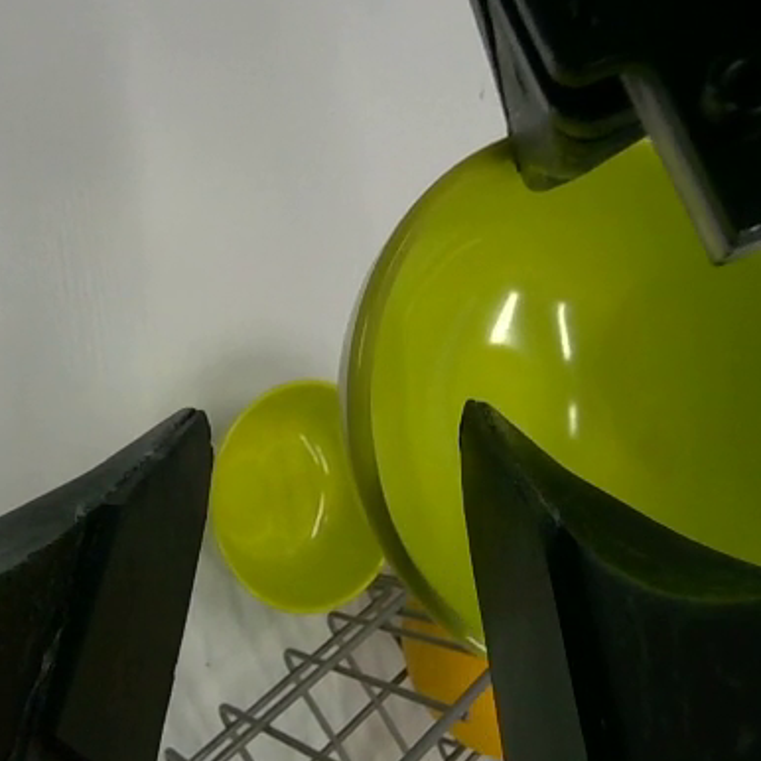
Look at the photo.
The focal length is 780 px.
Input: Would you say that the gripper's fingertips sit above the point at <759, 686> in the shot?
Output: yes
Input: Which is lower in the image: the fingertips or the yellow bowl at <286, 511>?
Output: the yellow bowl at <286, 511>
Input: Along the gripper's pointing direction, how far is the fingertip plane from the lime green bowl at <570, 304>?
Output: 0.040 m
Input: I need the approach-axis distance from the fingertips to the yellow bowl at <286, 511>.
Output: 0.107 m
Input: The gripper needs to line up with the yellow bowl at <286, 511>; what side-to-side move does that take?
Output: left by 0.035 m
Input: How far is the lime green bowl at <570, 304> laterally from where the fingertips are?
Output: right by 0.055 m
